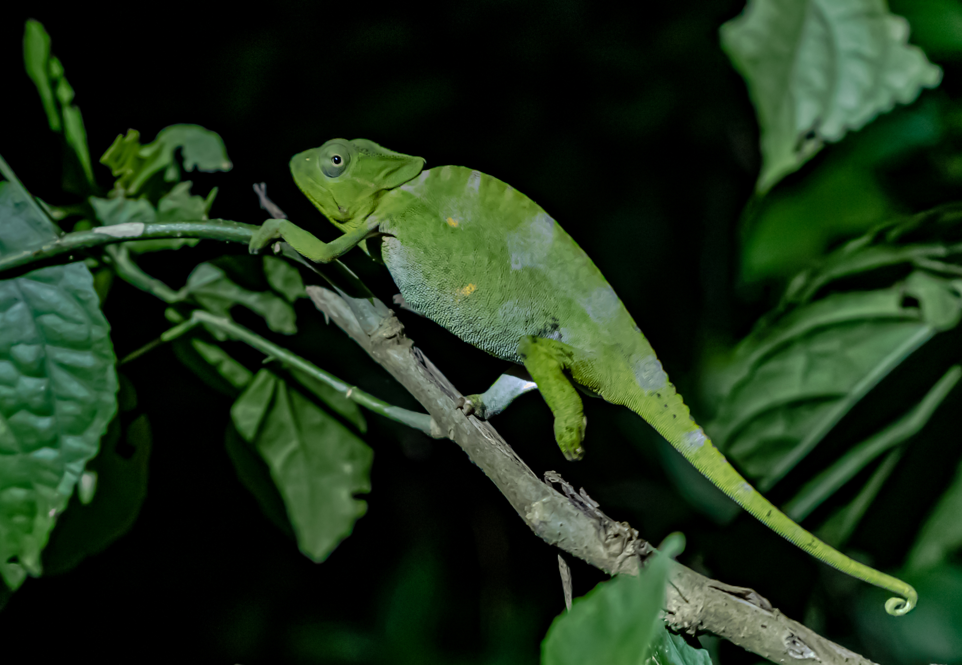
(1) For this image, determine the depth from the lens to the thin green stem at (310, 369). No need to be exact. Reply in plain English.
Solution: The camera is separated from the thin green stem at (310, 369) by 0.22 metres.
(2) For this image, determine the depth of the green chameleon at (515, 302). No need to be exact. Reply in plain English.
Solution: The camera is separated from the green chameleon at (515, 302) by 0.20 metres.
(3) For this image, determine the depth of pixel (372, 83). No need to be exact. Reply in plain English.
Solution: The camera is separated from pixel (372, 83) by 0.31 metres.
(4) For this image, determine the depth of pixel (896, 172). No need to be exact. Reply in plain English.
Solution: The camera is separated from pixel (896, 172) by 0.31 metres.
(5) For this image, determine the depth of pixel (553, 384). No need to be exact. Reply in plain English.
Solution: The camera is separated from pixel (553, 384) by 0.20 metres.
